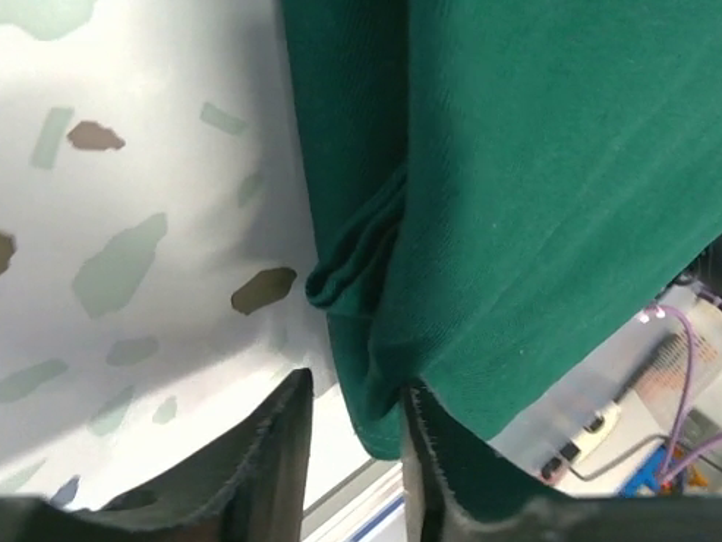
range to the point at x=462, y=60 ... 10.0 centimetres.
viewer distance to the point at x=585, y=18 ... 11.6 centimetres.
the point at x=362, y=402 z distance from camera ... 16.3 centimetres.
